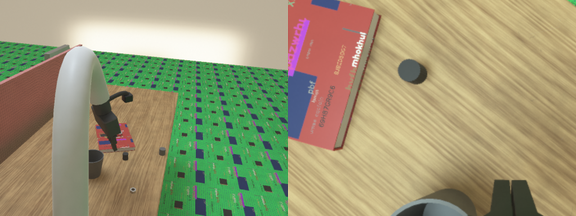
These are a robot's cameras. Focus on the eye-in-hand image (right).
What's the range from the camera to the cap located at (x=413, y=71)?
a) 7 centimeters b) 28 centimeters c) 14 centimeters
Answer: b
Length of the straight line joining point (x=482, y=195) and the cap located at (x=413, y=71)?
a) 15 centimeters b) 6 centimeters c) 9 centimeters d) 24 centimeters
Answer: a
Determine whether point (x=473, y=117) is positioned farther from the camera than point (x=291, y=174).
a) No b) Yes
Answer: a
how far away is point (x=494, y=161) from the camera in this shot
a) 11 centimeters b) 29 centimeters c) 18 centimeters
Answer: b
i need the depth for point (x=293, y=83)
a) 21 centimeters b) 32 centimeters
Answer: b
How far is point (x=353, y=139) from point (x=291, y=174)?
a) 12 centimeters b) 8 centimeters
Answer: b
